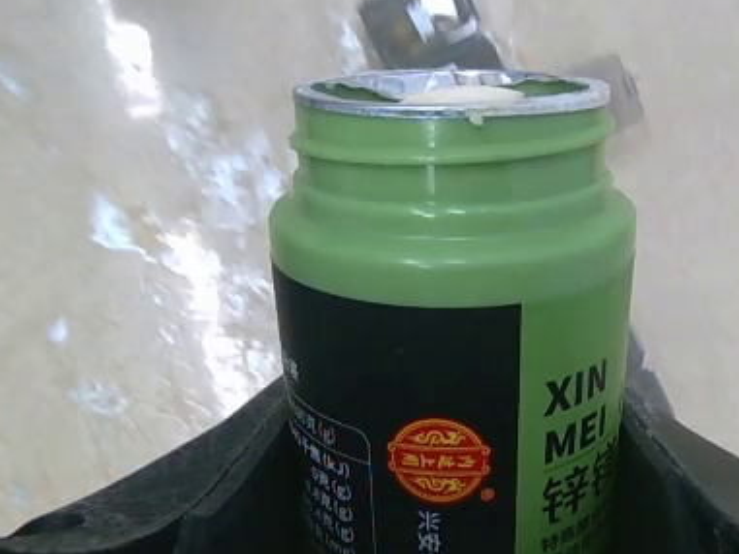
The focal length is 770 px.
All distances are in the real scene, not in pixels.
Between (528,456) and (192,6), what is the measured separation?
26.6 centimetres

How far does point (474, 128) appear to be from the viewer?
80 millimetres

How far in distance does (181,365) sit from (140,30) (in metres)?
0.13

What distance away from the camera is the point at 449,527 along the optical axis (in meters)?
0.09

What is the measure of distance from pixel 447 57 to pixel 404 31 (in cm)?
1.8

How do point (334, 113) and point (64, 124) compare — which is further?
point (64, 124)

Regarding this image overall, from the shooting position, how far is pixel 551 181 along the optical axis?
0.273 feet

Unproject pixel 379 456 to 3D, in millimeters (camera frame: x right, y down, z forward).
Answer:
(1, 22, 94)

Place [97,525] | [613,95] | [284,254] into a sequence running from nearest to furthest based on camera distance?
[97,525], [284,254], [613,95]

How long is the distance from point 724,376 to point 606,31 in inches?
5.95

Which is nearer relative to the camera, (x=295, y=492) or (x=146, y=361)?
(x=295, y=492)

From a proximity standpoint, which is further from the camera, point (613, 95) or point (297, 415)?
point (613, 95)

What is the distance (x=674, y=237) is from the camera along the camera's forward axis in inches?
11.91

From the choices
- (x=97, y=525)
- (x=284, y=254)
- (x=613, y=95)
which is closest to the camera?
(x=97, y=525)

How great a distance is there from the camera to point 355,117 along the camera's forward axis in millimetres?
84

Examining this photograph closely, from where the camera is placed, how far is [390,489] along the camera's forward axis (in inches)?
3.71

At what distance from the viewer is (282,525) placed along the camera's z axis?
0.359 feet

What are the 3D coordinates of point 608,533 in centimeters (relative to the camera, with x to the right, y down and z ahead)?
(3.6, 3.8, 11.0)

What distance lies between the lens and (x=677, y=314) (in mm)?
305

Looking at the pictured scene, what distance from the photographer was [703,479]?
0.09 m

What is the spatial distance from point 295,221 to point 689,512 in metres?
0.06

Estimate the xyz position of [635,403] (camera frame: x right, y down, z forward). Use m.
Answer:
(0.041, 0.020, 0.114)

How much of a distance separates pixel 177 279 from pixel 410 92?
0.23 m
